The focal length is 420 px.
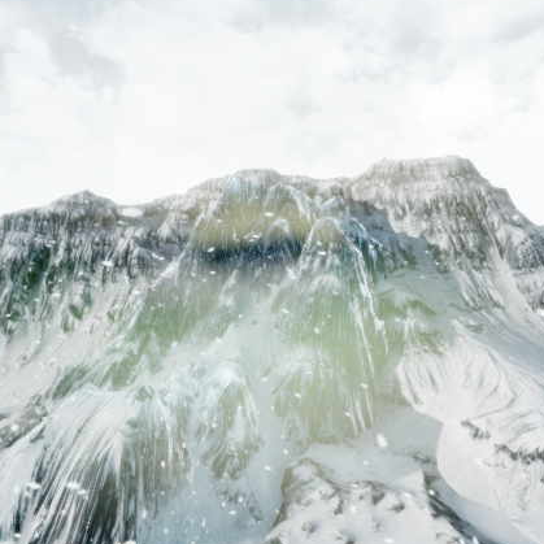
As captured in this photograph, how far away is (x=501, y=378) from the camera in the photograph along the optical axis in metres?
7.67

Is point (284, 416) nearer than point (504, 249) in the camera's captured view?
Yes

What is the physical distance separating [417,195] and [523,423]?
7.83m

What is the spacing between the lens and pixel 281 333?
28.7 ft

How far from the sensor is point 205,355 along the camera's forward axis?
8.16 m

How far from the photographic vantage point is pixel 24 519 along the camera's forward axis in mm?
5192

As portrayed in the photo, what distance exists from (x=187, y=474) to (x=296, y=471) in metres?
1.50

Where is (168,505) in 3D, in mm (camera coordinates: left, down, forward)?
(1270, 2830, 5177)

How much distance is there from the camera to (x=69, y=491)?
509 cm

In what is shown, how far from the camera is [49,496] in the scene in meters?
5.19

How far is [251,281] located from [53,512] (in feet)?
20.2

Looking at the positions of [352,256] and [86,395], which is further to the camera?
[352,256]

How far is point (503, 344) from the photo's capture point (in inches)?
354

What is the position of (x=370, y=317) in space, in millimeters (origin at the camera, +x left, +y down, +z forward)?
(-2136, 967, 9165)

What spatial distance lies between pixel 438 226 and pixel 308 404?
23.0ft

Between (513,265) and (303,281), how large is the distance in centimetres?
561

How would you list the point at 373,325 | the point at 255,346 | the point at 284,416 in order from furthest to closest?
the point at 373,325 → the point at 255,346 → the point at 284,416

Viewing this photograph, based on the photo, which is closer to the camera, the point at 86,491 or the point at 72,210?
the point at 86,491

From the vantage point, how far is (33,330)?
11.5 metres

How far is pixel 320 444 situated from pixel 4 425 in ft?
20.1

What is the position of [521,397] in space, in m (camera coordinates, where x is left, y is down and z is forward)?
(-4.11, 2.06, 7.11)

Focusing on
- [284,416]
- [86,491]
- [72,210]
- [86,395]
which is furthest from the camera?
[72,210]

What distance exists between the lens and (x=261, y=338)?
8597mm
